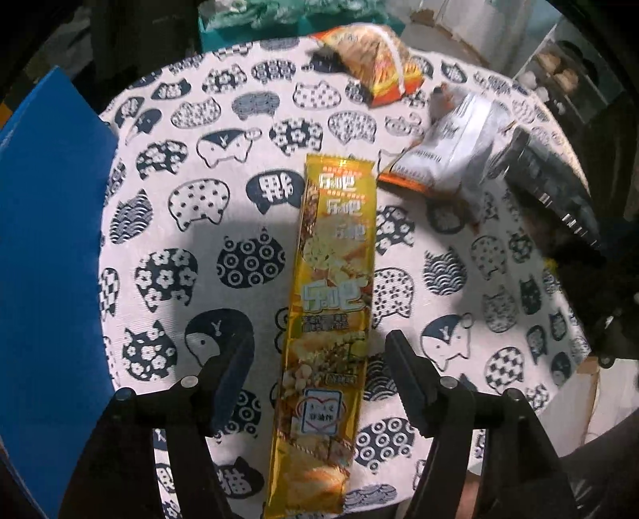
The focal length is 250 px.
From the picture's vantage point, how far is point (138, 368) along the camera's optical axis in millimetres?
108

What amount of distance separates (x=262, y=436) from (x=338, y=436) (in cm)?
5.1

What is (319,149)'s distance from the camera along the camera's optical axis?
0.165 m

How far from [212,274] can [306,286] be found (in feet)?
0.197

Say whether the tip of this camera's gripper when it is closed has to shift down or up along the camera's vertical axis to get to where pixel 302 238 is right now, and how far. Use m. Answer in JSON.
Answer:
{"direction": "up", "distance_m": 0.050}

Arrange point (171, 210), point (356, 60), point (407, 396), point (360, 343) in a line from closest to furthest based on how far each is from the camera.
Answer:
point (407, 396) < point (360, 343) < point (171, 210) < point (356, 60)

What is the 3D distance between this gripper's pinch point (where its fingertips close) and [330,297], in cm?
2.8

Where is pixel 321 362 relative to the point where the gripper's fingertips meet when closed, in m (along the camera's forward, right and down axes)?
(-0.026, 0.002, 0.007)

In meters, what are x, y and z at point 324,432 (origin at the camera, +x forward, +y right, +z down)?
(0.095, 0.003, 0.076)

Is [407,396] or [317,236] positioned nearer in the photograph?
[407,396]

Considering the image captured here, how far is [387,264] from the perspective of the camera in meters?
0.155

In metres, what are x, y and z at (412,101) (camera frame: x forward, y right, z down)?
(0.186, 0.093, -0.165)

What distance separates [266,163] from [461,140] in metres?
0.135

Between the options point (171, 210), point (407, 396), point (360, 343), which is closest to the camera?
point (407, 396)

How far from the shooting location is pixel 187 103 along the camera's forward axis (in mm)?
150

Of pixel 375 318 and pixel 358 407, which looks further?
pixel 375 318

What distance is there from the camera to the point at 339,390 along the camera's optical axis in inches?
4.00

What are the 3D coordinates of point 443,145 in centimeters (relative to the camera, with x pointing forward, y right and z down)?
(13.3, 8.4, -8.2)

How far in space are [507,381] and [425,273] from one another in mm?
109

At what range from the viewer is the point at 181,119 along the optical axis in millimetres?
146

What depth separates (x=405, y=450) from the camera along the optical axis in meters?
0.114

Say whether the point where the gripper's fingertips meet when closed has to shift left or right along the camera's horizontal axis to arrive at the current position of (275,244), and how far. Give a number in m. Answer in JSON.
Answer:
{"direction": "left", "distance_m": 0.025}

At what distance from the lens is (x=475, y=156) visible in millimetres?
124

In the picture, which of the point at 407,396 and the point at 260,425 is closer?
the point at 407,396

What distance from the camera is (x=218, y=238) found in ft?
0.456

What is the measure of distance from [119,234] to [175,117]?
0.339ft

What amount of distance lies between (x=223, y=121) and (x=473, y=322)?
241 mm
